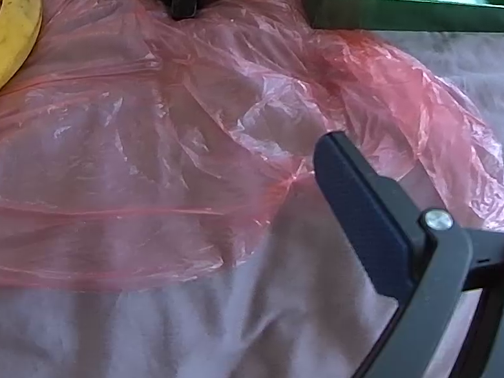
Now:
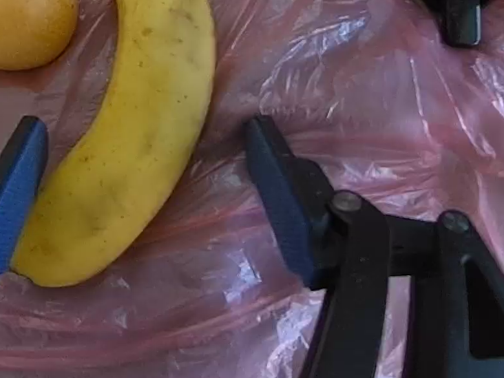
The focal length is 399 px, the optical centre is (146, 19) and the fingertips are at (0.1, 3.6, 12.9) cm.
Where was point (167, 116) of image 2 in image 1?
[12, 31]
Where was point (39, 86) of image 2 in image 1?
out of view
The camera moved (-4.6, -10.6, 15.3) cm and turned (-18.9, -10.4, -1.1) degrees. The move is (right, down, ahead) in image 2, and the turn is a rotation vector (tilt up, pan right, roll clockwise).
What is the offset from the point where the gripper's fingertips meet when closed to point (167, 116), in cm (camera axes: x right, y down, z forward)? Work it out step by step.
Same point in image 1: (12, 31)
Lens distortion: small
Without the rotation = (12, 31) rotated by (18.9, 10.4, 1.1) degrees = (86, -104)
Disparity in y = -104 - 116 = -220 px
Pixels from centre = -104 - 19 = -123 px
Depth = (focal length · move down - pixels from centre · move ahead) / disparity = (399 · (-10.6) - (-123) · 15.3) / (-220) = (-4229.4 - (-1881.9)) / (-220) = -2347.5 / (-220) = 10.7 cm
Right of the camera = (x - centre x) · depth / focal length = (167 - 146) · 10.7 / 399 = 0.6 cm
Down from the camera = (y - centre y) · depth / focal length = (116 - 19) · 10.7 / 399 = 2.6 cm
From the fingertips = (right, down, depth) - fingertips = (0.6, 2.6, 10.7) - (0.1, 3.6, 12.9) = (0.5, -1.0, -2.2) cm
Between the fingers? maybe
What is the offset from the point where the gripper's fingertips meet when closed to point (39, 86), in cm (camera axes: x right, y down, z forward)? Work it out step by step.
Same point in image 1: out of view, so can't triangulate
Depth ≈ 13.5 cm
Right of the camera ≈ -3.8 cm
Down from the camera ≈ 2.4 cm
From the fingertips = (right, down, depth) - fingertips = (-3.8, 2.4, 13.5) - (0.1, 3.6, 12.9) = (-3.9, -1.2, 0.6) cm
Between the fingers? maybe
